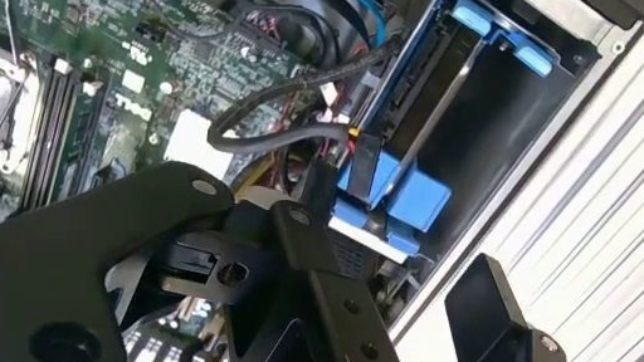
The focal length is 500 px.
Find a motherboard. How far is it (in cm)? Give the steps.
Pixel: (125, 81)
Endpoints: (38, 78), (297, 73)
Apparent size = sqrt((297 - 38)^2 + (78 - 73)^2) = 259 px
Actual size ≈ 18.8 cm
Distance = focal length * actual size / apparent size = 500 * 18.8 / 259 = 36.3 cm
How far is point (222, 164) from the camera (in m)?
0.376
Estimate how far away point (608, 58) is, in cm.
19.5
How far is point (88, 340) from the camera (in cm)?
6.4
